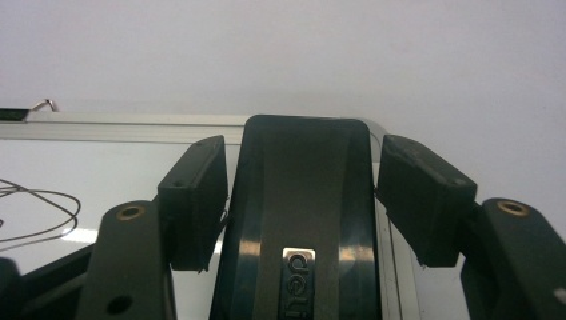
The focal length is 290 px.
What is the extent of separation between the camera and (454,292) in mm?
117

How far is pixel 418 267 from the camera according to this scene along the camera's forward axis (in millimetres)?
123

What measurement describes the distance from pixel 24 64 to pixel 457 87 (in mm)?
281

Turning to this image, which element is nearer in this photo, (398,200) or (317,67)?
(398,200)

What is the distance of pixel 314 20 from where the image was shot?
0.209 metres

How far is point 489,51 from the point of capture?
0.615 feet

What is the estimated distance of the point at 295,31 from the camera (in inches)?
8.01

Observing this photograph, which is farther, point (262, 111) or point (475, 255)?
point (262, 111)

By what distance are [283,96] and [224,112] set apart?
0.036 metres

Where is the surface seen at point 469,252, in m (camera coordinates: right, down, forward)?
(0.043, 0.021, 0.066)

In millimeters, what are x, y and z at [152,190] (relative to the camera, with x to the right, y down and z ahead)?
(-61, 14, 137)

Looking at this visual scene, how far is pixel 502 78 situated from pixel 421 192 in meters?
0.152

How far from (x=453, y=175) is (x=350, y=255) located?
0.106 feet

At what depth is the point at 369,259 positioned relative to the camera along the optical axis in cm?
7.5

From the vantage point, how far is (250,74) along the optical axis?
7.23 inches

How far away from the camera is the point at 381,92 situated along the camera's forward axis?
172 mm

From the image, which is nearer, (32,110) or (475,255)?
(475,255)
